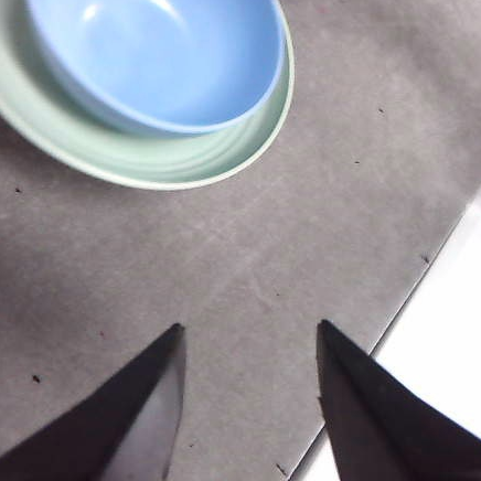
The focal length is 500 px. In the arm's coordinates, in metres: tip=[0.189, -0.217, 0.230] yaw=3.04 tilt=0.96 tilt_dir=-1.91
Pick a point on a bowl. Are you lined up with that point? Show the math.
Bowl: pixel (162, 40)
Spot straight below the gripper: (139, 452)
Gap right in the picture ≈ -0.025 m (measured parallel to the ground, though from here the point appears right of the landing spot)
Gap up in the picture ≈ 0.262 m
Picture right, in the arm's axes = (cos(yaw), sin(yaw)) = (cos(3.04), sin(3.04)) = (-0.995, 0.101)
Picture up, in the arm's axes = (-sin(yaw), cos(yaw)) = (-0.101, -0.995)
Move = gap right × picture right + gap up × picture up = -0.025 × (-0.995, 0.101) + 0.262 × (-0.101, -0.995) = (-0.002, -0.263) m
Goal = tip + move = (0.189, -0.217) + (-0.002, -0.263) = (0.187, -0.480) m
Distance to move = √((-0.002)² + (-0.263)²) = 0.263 m
Lined up (within 0.02 m)? 0.263 ≥ 0.02, so no
